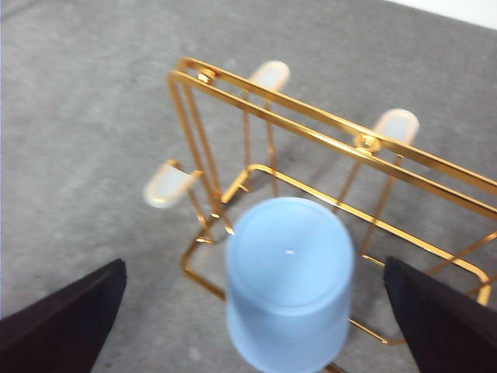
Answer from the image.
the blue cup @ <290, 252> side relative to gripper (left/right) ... Right
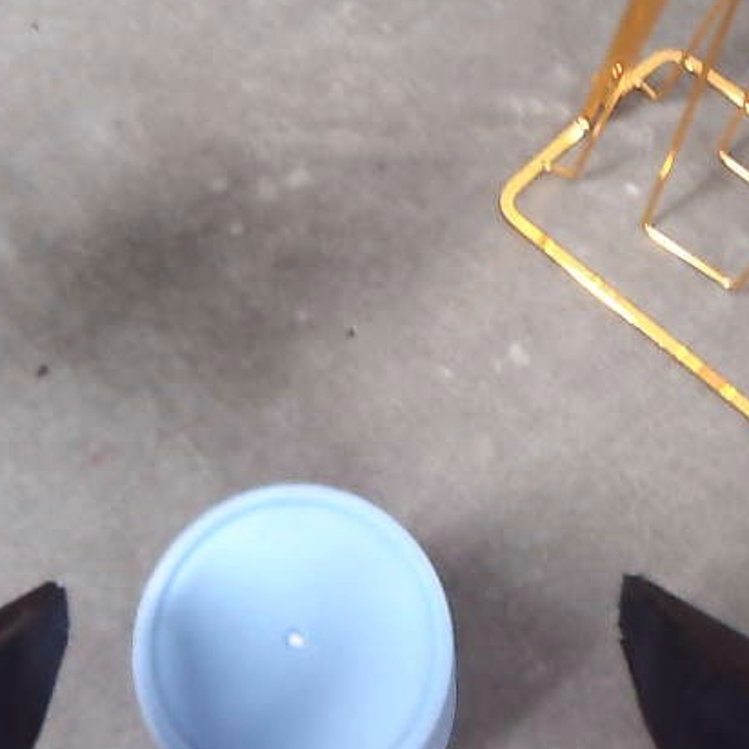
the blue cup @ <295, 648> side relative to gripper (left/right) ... Left
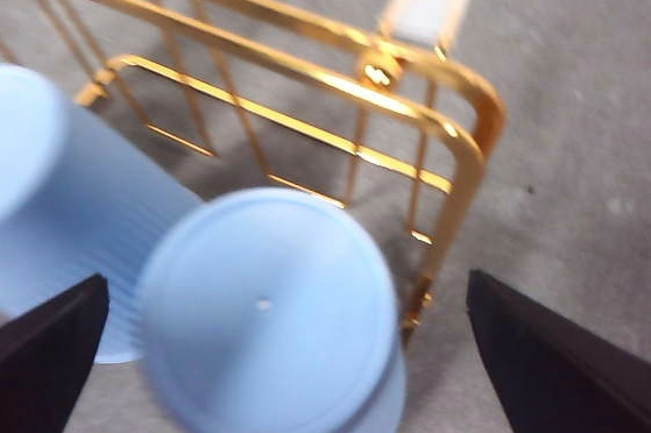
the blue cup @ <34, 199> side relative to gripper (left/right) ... Left
